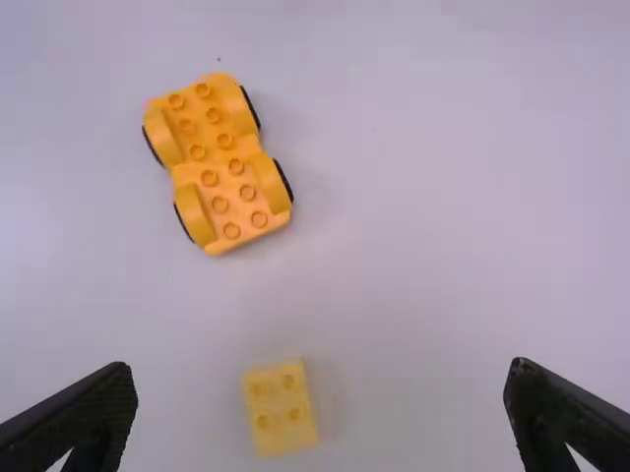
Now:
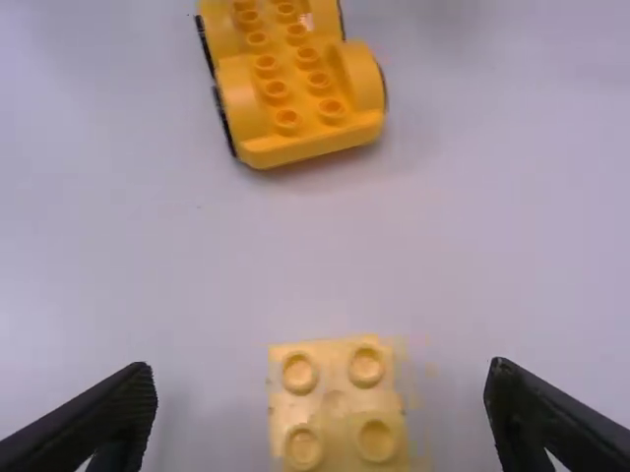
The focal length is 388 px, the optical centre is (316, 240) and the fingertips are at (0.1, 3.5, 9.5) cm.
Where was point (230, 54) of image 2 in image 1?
[177, 162]
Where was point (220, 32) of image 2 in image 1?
[164, 142]
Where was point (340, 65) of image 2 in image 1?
[257, 177]
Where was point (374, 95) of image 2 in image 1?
[284, 204]
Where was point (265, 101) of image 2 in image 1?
[212, 216]
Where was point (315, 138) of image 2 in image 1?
[250, 237]
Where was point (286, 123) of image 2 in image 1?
[230, 234]
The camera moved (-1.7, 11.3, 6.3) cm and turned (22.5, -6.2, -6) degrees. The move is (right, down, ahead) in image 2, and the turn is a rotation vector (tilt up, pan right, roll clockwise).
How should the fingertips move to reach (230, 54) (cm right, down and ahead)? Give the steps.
Match in image 1: (177, 162)
Lens distortion: small
Without the rotation = (177, 162) rotated by (-22.5, 6.2, 6) degrees = (225, 305)
Parallax in y = 305 − 54 = 251 px
Pixels from centre = 305 − 240 = 65 px
Depth = (focal length × move down − pixels from centre × move ahead) / parallax = (388 × 11.3 − 65 × 6.3) / 251 = (4384.4 − 409.5) / 251 = 3974.9 / 251 = 15.8 cm
Right of the camera = (x − centre x) × depth / focal length = (230 − 316) × 15.8 / 388 = -3.5 cm
Down from the camera = (y − centre y) × depth / focal length = (54 − 240) × 15.8 / 388 = -7.6 cm
From the fingertips = (right, down, depth) − fingertips = (-3.5, -7.6, 15.8) − (0.1, 3.5, 9.5) = (-3.6, -11.1, 6.3) cm
If I closed now, would that point be between the fingertips? no
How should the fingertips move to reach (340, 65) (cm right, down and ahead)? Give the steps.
Match in image 1: (257, 177)
Lens distortion: small
Without the rotation = (257, 177) rotated by (-22.5, 6.2, 6) degrees = (298, 328)
Parallax in y = 328 − 65 = 263 px
Pixels from centre = 328 − 240 = 88 px
Depth = (focal length × move down − pixels from centre × move ahead) / parallax = (388 × 11.3 − 88 × 6.3) / 263 = (4384.4 − 554.4) / 263 = 3830 / 263 = 14.6 cm
Right of the camera = (x − centre x) × depth / focal length = (340 − 316) × 14.6 / 388 = 0.9 cm
Down from the camera = (y − centre y) × depth / focal length = (65 − 240) × 14.6 / 388 = -6.6 cm
From the fingertips = (right, down, depth) − fingertips = (0.9, -6.6, 14.6) − (0.1, 3.5, 9.5) = (0.8, -10.1, 5.1) cm
If I closed now, would that point be between the fingertips? no
